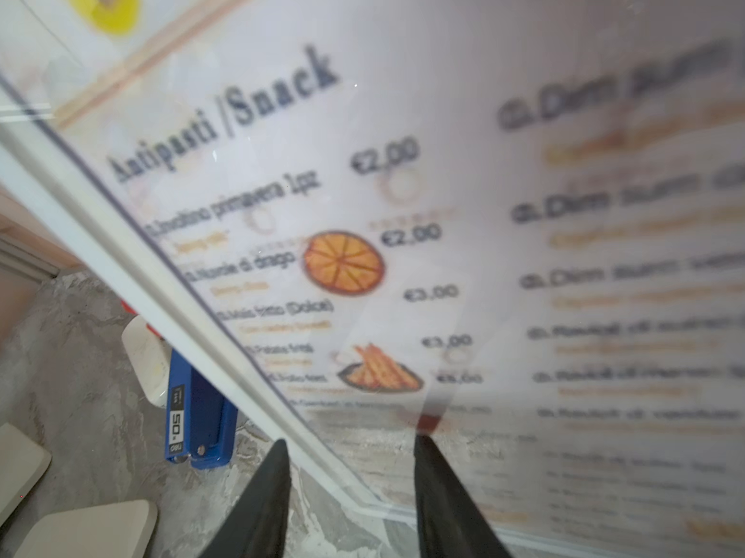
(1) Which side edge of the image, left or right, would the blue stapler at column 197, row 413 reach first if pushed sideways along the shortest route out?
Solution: left
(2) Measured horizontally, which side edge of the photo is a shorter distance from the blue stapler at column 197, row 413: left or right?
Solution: left
